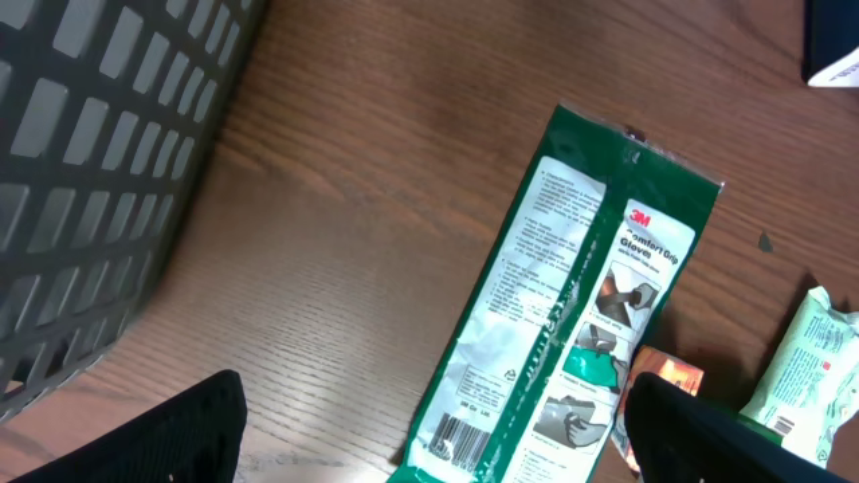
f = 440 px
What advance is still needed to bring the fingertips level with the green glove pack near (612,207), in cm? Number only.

22.1

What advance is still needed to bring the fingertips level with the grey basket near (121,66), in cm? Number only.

11.0

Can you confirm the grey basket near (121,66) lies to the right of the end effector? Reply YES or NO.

NO.

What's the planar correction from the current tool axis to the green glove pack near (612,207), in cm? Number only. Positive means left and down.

(-12.9, 4.3)

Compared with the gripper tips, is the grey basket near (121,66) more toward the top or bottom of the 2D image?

Top.

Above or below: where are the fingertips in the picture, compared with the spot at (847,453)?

Above.

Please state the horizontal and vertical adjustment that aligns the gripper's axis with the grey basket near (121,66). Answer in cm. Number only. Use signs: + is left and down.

(12.0, -6.0)

